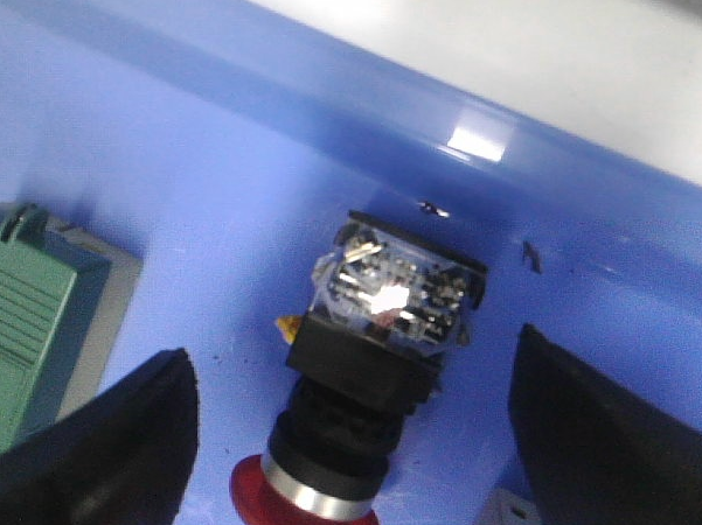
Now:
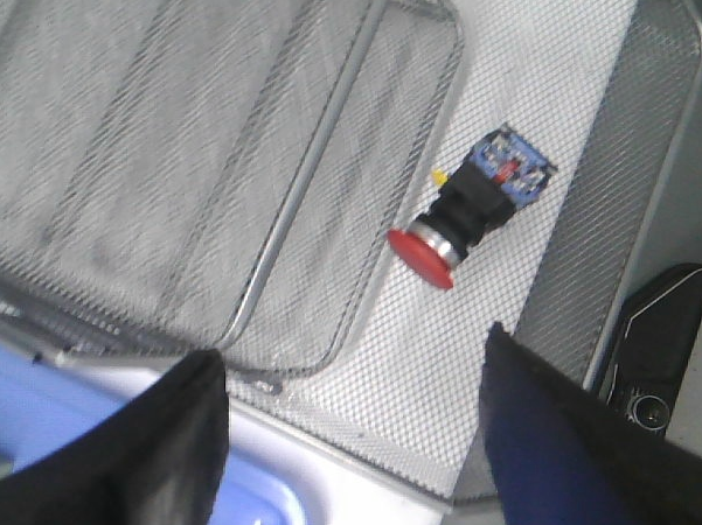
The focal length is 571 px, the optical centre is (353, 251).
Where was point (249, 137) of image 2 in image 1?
out of view
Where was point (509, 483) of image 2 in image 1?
on the gripper
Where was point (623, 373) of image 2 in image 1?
out of view
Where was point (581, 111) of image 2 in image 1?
out of view
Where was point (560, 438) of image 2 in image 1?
on the gripper
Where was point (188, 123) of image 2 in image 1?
out of view
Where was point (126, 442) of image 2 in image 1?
on the gripper
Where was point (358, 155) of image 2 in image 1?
out of view
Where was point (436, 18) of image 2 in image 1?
out of view
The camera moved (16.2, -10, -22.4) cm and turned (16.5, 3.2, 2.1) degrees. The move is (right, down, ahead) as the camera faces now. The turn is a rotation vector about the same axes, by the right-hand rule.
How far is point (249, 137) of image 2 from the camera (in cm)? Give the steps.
Same point in image 1: out of view, so can't triangulate
Depth: about 38.4 cm
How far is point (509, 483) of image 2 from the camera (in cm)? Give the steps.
Same point in image 1: it moves with the camera, so can't triangulate
Depth: about 10.3 cm
